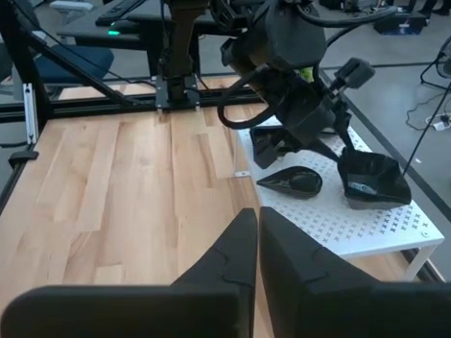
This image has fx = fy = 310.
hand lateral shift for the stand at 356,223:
Right: 16.0 centimeters.
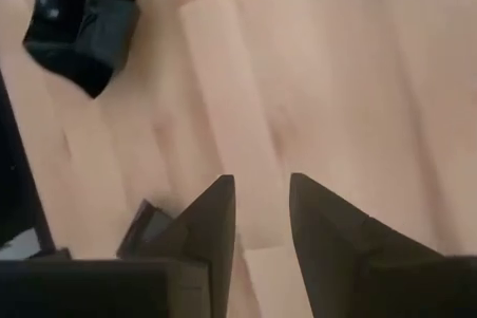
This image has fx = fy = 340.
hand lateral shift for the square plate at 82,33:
Left: 12.1 centimeters.
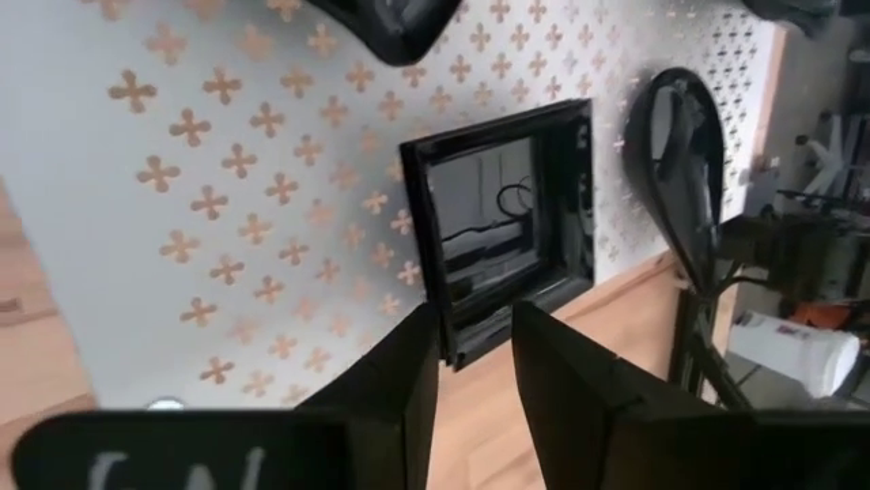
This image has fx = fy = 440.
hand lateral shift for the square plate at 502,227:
Right: 1.0 centimeters.
